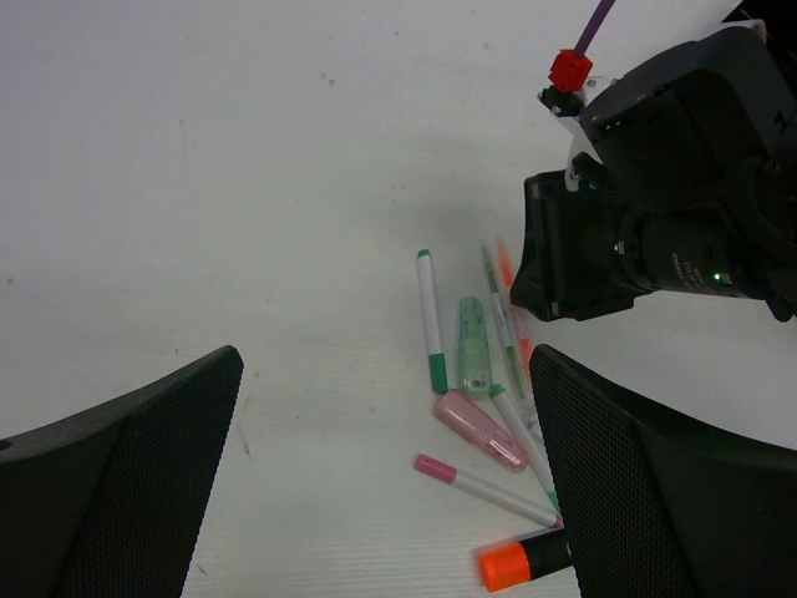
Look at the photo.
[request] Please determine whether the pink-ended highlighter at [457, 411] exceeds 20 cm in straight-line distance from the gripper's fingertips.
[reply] Yep
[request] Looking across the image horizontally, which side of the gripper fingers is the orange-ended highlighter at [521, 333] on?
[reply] right
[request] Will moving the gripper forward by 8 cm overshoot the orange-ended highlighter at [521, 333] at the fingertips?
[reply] Nope
